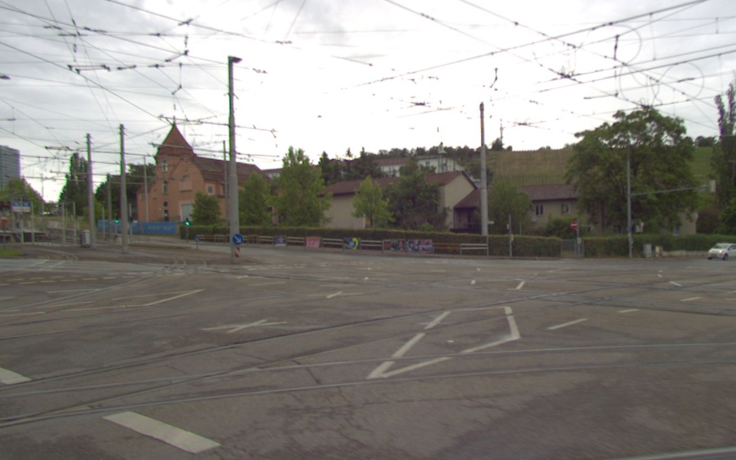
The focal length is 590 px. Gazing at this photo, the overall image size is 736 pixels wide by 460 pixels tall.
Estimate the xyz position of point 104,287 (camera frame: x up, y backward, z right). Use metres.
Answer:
(-0.88, -9.39, -4.08)

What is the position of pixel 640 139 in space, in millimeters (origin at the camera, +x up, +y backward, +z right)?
(9166, -59822, 28207)

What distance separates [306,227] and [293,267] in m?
38.0

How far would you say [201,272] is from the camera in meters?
12.6

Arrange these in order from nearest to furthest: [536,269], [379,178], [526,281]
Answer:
1. [526,281]
2. [536,269]
3. [379,178]

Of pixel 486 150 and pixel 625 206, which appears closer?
pixel 486 150

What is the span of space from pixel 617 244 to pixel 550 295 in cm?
4857

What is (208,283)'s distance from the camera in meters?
10.4

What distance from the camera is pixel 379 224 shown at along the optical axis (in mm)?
46307

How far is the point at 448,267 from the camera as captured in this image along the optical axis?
15.8 meters

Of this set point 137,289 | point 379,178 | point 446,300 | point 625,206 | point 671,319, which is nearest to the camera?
point 671,319

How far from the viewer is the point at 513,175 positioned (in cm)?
5236

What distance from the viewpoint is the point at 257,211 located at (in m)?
64.9

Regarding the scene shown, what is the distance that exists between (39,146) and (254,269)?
41420 mm

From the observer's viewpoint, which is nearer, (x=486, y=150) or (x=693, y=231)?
(x=486, y=150)

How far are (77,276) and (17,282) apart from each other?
46.8 inches

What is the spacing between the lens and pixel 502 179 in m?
52.9

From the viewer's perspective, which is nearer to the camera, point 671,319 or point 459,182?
point 671,319

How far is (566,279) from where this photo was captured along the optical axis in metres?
13.6

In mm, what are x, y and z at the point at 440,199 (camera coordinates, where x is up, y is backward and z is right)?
(3487, -70552, 8803)

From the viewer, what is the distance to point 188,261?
15.6m

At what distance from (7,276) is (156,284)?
2.90 metres

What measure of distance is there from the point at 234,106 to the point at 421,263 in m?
17.8
